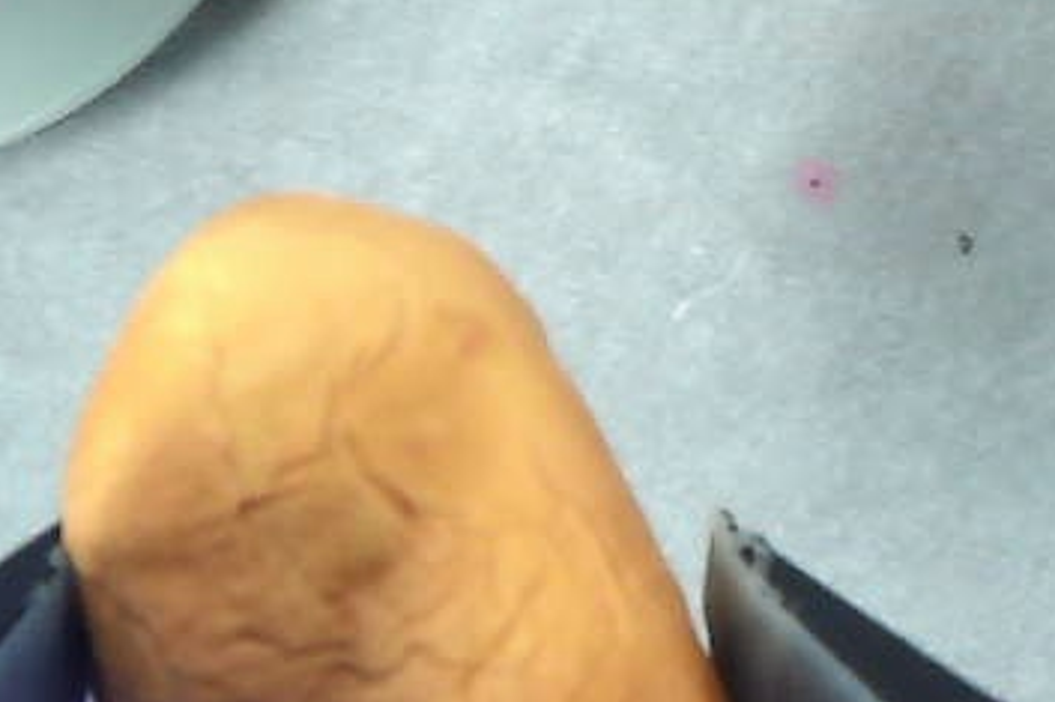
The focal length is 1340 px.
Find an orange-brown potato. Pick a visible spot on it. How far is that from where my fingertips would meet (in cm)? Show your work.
Where the fingertips would meet: pixel (426, 554), depth: about 13.4 cm
Orange-brown potato: pixel (398, 658), depth: about 9.6 cm
Forward = object depth - fingertip depth = 9.6 - 13.4 = -3.8 cm
Right of the fingertips: about -0.2 cm
Down from the fingertips: about 0.0 cm
Distance = sqrt(forward^2 + right^2 + down^2) = sqrt((-3.8)^2 + (-0.2)^2 + 0.0^2) = 3.8 cm
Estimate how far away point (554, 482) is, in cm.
10.5
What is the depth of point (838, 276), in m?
0.33
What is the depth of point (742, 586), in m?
0.12
